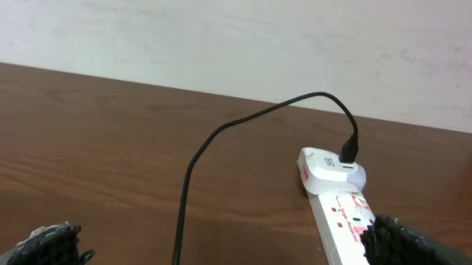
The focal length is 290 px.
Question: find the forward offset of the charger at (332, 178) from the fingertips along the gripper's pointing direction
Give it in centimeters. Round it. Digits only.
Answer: 21

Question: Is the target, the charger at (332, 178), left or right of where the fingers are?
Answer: right

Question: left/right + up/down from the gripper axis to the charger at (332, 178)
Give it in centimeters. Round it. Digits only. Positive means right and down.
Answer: (13, 10)

